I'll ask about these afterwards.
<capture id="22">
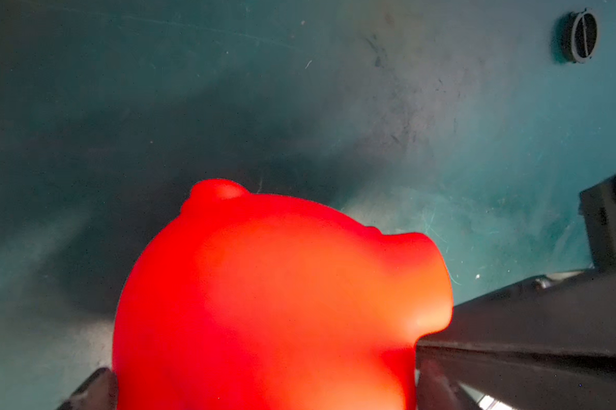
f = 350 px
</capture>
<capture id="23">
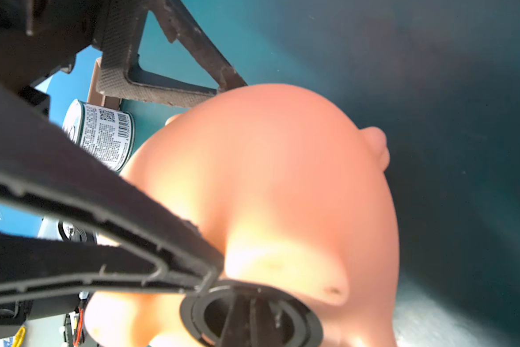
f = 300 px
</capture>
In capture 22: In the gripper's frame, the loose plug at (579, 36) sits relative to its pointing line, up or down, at 5.0 cm up.
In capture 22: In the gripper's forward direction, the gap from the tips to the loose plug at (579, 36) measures 19.7 cm.
